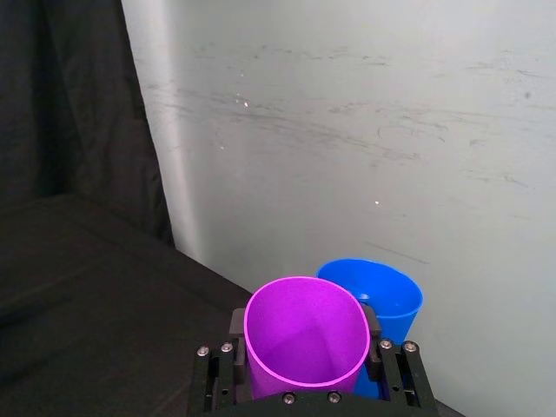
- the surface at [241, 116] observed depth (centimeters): 76.2
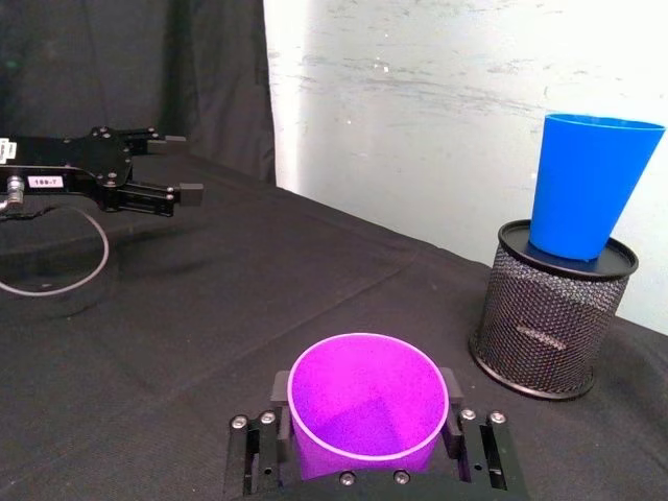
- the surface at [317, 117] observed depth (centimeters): 95.8
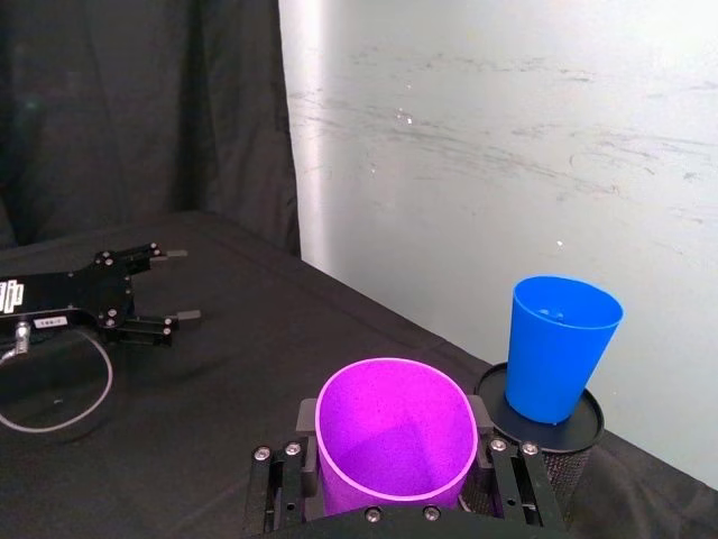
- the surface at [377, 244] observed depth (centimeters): 98.9
